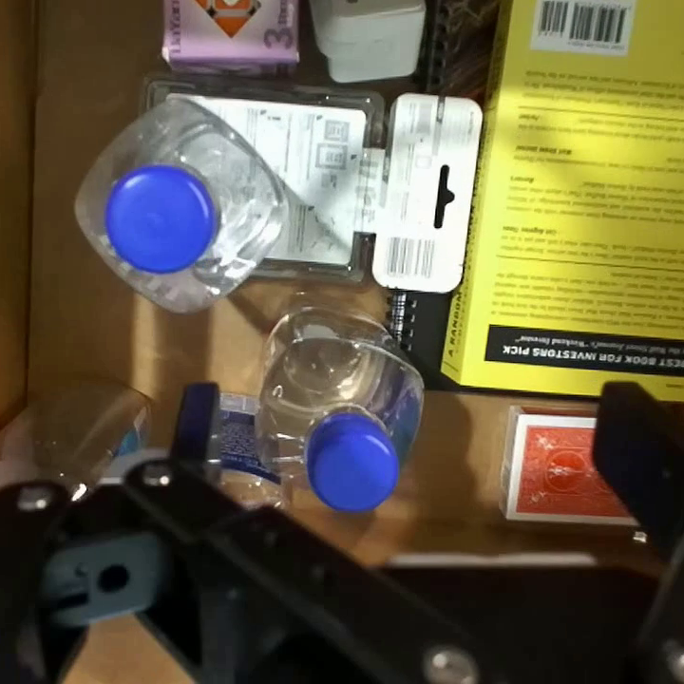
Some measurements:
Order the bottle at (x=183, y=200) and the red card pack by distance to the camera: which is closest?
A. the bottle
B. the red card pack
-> A
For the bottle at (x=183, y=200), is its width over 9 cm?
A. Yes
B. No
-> B
